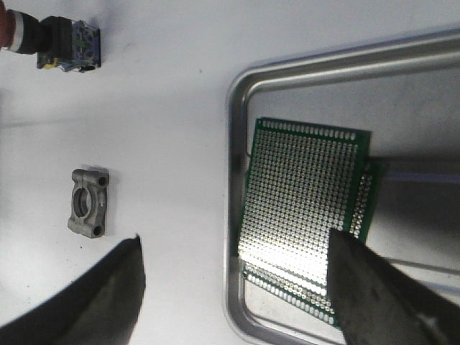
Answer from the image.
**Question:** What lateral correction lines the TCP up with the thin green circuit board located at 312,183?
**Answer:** Maybe 0.039 m to the right.

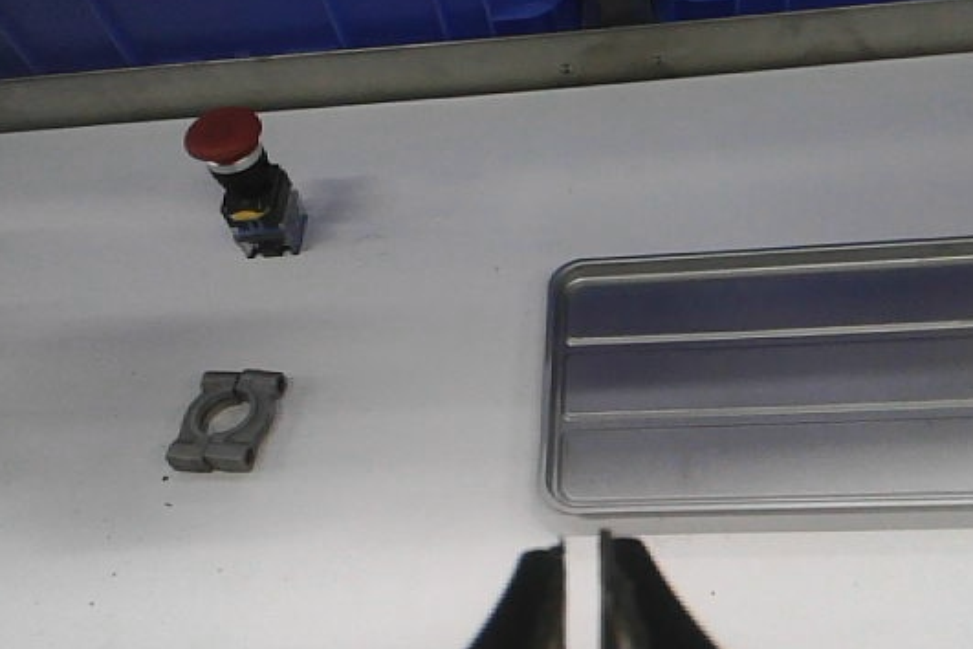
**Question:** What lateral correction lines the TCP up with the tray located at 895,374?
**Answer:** Maybe 0.142 m to the right.

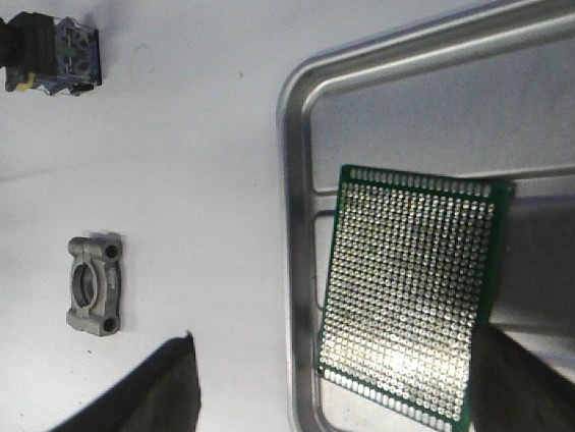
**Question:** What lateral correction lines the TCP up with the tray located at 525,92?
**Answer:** Maybe 0.055 m to the right.

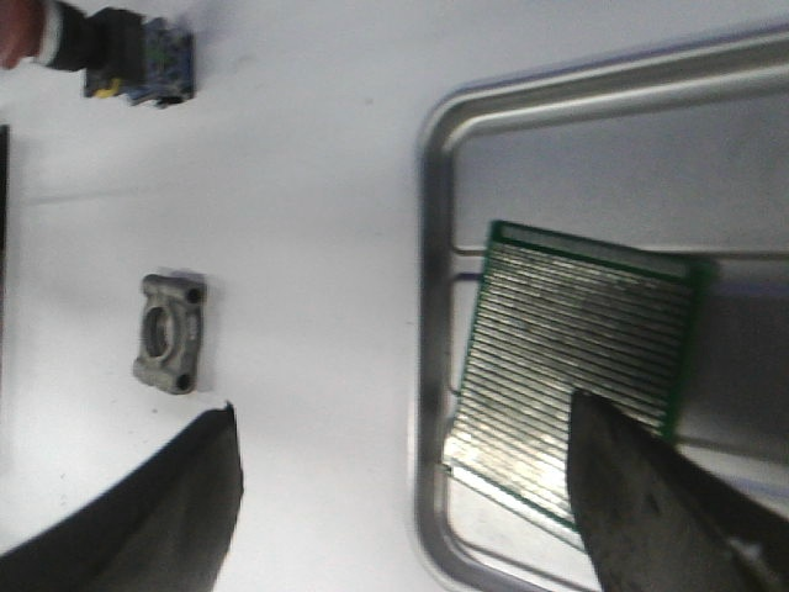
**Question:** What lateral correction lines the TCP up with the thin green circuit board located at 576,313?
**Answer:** Maybe 0.047 m to the right.

